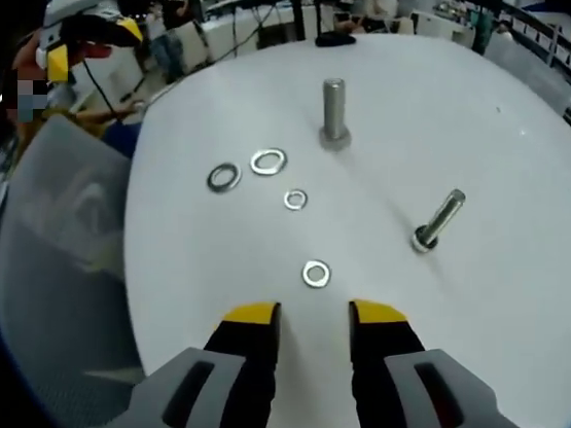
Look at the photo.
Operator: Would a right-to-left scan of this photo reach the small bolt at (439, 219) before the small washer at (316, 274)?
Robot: Yes
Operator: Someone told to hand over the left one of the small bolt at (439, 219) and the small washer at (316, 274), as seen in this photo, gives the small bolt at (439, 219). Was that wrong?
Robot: Yes
